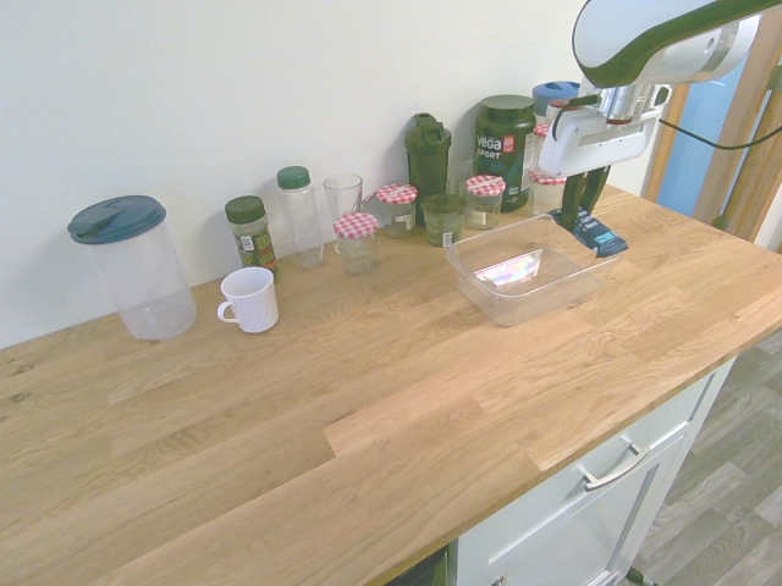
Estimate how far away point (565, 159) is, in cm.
60.6
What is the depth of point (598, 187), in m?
0.694
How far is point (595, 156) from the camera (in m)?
0.639
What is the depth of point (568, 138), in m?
0.589
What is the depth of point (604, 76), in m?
0.478
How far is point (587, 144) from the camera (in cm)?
61.6
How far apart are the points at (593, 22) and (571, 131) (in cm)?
14.0
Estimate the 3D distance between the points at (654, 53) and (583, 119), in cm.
14.4
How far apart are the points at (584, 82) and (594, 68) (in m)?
0.142
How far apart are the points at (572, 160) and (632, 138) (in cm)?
12.0
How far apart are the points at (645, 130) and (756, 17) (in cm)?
20.8
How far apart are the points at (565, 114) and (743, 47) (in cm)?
17.7
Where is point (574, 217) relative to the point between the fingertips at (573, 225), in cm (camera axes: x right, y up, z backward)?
-0.9, 0.7, 2.8
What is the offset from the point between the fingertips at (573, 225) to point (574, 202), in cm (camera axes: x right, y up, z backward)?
-1.5, 2.7, 4.5
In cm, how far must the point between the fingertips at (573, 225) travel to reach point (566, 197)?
5.6
